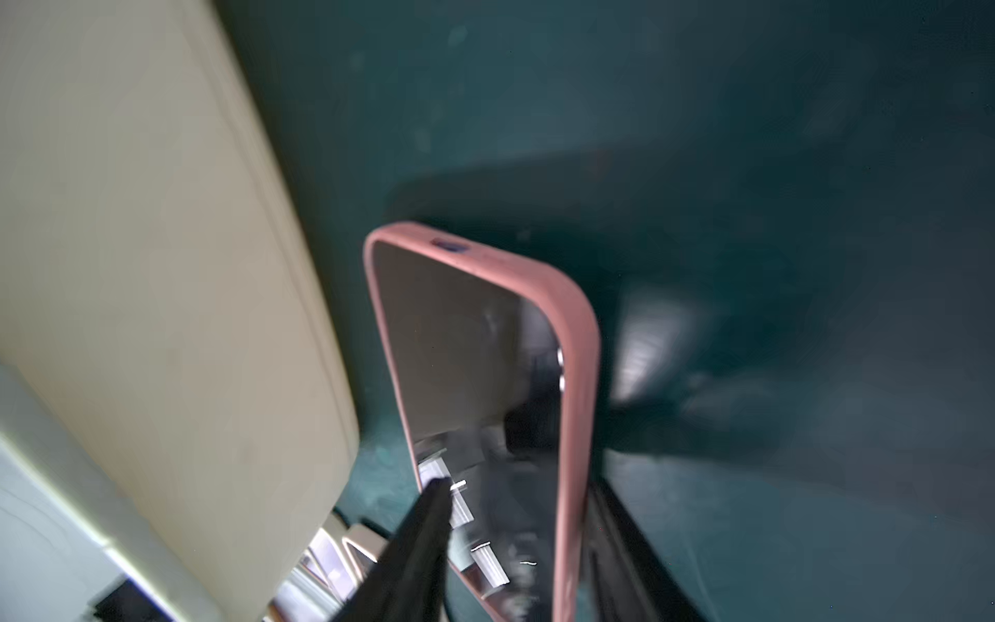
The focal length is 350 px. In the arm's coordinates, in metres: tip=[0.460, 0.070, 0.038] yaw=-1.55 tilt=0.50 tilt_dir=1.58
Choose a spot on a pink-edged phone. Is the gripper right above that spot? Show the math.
Pink-edged phone: pixel (485, 296)
Where the gripper would land: (541, 445)
Gap right in the image ≈ -0.009 m
Gap up in the image ≈ 0.054 m
Image right, in the arm's axes = (cos(yaw), sin(yaw)) = (cos(-1.55), sin(-1.55)) = (0.021, -1.000)
Image up, in the arm's axes = (-sin(yaw), cos(yaw)) = (1.000, 0.021)
Move = gap right * image right + gap up * image up = -0.009 * (0.021, -1.000) + 0.054 * (1.000, 0.021) = (0.054, 0.010) m
New position = tip + move = (0.460, 0.070) + (0.054, 0.010) = (0.514, 0.080) m
Distance to move = sqrt(0.054^2 + 0.010^2) = 0.055 m
Lined up (within 0.02 m)? 0.055 >= 0.02, so no
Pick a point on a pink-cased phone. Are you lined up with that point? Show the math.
Pink-cased phone: pixel (526, 277)
Where the gripper would land: (541, 445)
Gap right in the image ≈ 0.001 m
Gap up in the image ≈ 0.060 m
Image right, in the arm's axes = (cos(yaw), sin(yaw)) = (cos(-1.55), sin(-1.55)) = (0.021, -1.000)
Image up, in the arm's axes = (-sin(yaw), cos(yaw)) = (1.000, 0.021)
Move = gap right * image right + gap up * image up = 0.001 * (0.021, -1.000) + 0.060 * (1.000, 0.021) = (0.060, 0.000) m
New position = tip + move = (0.460, 0.070) + (0.060, 0.000) = (0.520, 0.070) m
Distance to move = sqrt(0.060^2 + 0.000^2) = 0.060 m
Lined up (within 0.02 m)? 0.060 >= 0.02, so no
